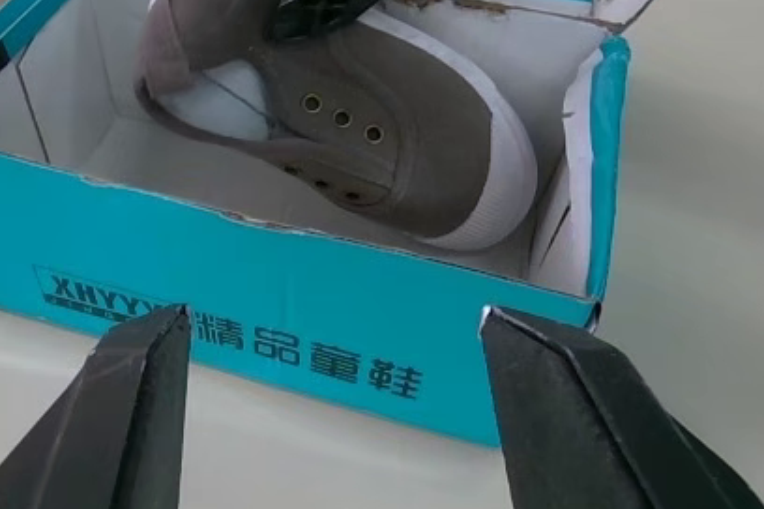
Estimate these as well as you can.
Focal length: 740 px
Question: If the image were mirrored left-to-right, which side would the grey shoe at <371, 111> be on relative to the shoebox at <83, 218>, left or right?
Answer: Left

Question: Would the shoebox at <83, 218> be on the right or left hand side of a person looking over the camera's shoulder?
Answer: Left

